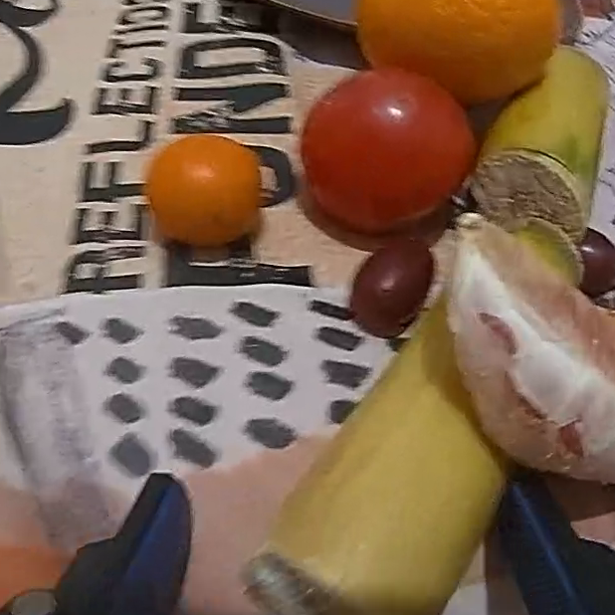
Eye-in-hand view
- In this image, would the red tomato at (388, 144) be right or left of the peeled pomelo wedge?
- Left
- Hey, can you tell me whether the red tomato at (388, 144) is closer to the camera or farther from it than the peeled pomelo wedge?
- Farther
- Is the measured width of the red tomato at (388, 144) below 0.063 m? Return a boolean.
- True
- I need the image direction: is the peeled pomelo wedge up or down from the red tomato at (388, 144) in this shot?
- Down
